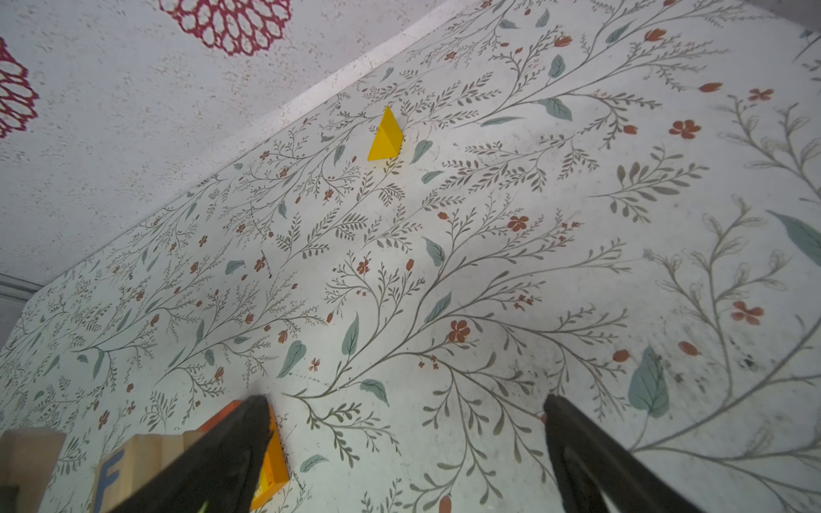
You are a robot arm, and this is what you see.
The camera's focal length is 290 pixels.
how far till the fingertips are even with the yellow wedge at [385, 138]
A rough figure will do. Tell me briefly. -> Close to 253 mm.
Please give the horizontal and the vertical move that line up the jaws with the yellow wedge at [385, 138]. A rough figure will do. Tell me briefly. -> 20 mm to the left and 50 mm up.
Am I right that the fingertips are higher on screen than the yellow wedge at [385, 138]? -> No.
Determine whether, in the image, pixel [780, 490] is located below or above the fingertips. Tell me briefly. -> Pixel [780, 490] appears below the fingertips in the image.
